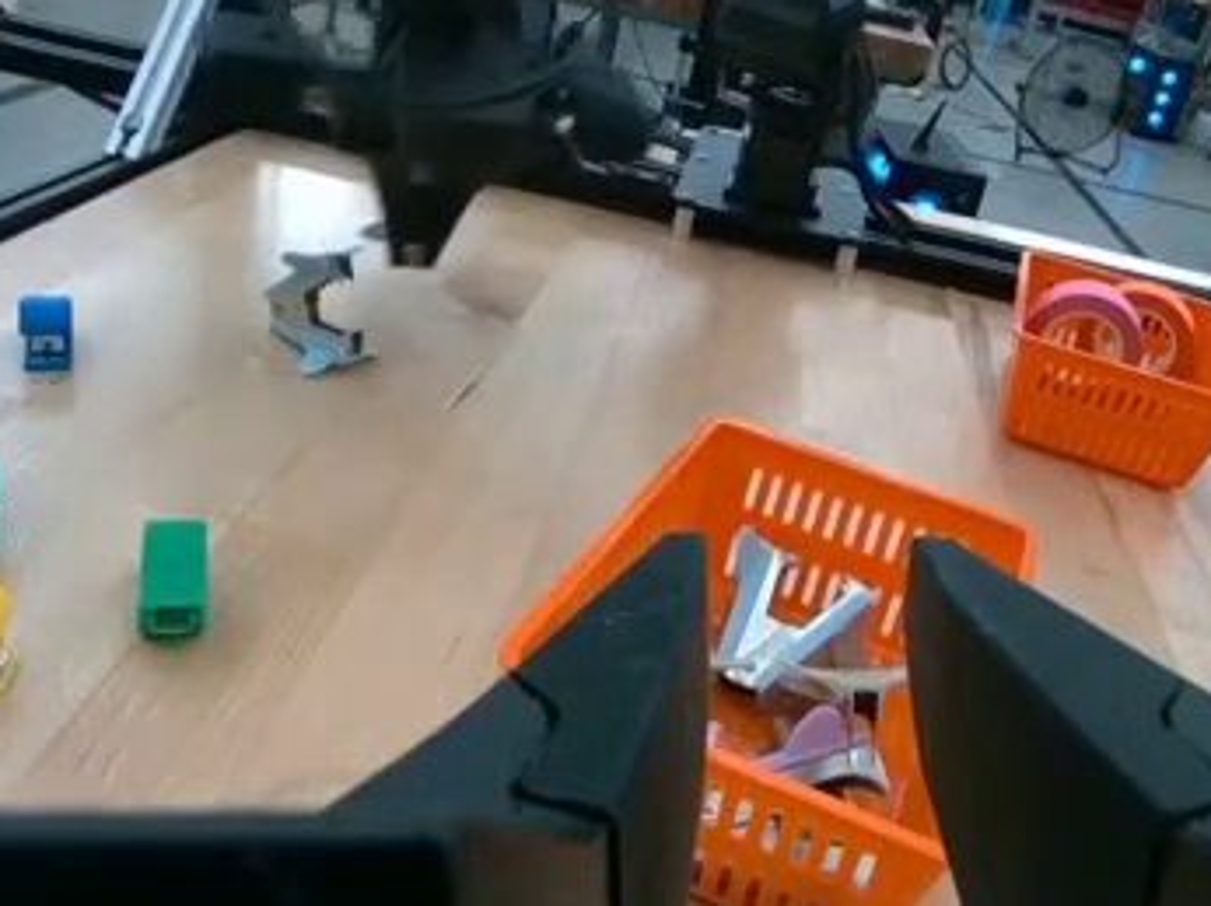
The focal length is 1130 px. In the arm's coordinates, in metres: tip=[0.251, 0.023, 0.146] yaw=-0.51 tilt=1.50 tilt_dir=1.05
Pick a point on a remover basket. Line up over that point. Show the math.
Remover basket: pixel (771, 659)
Where the gripper would land: below the image
Error right in the image: about 0.037 m
Error up in the image: about 0.187 m
Image right, in the arm's axes = (cos(yaw), sin(yaw)) = (cos(-0.51), sin(-0.51)) = (0.873, -0.488)
Image up, in the arm's axes = (-sin(yaw), cos(yaw)) = (0.488, 0.873)
Move = error right * image right + error up * image up = 0.037 * (0.873, -0.488) + 0.187 * (0.488, 0.873) = (0.124, 0.145) m
Goal = tip + move = (0.251, 0.023) + (0.124, 0.145) = (0.375, 0.168) m
Distance to move = sqrt(0.124^2 + 0.145^2) = 0.191 m
Lined up to begin with (within 0.02 m)? 0.191 >= 0.02, so no
